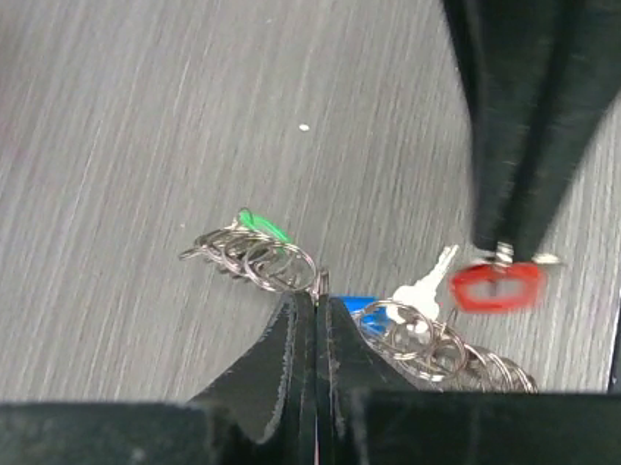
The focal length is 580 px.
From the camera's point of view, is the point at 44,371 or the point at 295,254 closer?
the point at 295,254

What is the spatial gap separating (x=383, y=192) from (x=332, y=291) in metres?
0.063

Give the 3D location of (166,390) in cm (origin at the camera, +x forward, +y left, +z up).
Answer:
(33.3, 8.3, -9.1)

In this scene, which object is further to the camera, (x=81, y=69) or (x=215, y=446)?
(x=81, y=69)

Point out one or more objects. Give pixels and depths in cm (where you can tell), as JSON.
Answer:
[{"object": "keyring", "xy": [444, 352]}, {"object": "red key", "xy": [498, 283], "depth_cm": 13.4}, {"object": "blue key", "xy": [361, 307]}, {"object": "green key", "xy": [263, 229], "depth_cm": 34.0}]

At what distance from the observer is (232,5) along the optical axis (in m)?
0.387

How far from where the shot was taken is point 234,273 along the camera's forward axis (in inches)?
13.33

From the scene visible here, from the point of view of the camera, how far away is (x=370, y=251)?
323 millimetres

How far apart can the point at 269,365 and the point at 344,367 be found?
0.012 m

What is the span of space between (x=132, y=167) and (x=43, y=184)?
0.220ft

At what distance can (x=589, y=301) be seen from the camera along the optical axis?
290mm

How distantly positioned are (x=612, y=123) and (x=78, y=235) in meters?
0.326

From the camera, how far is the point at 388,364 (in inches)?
3.75

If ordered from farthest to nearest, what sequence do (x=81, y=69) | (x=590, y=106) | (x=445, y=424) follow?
(x=81, y=69)
(x=590, y=106)
(x=445, y=424)

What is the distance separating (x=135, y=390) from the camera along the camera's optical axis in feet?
1.109

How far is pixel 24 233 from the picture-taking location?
1.260 ft

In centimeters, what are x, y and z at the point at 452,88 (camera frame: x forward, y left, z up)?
(33.5, -8.3, 8.4)

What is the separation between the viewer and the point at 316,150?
0.346 meters
